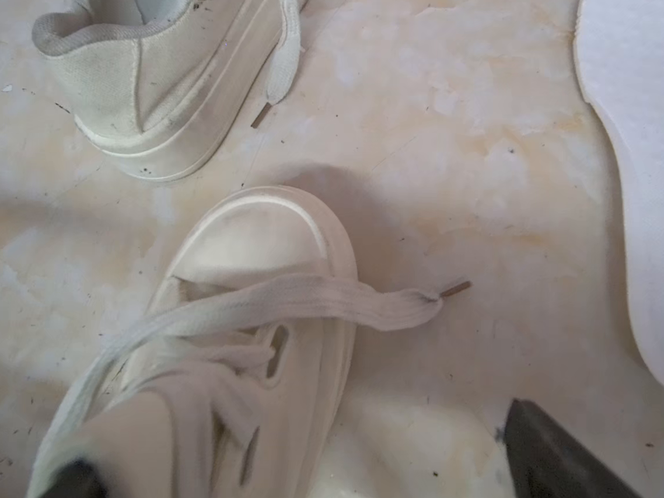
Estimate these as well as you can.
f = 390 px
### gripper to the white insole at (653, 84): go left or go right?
Right, I think.

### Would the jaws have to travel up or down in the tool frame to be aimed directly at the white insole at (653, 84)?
Move up.

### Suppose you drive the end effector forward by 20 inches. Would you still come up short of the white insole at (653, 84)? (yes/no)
No.

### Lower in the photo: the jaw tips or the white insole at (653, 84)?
The jaw tips are lower in the photo.

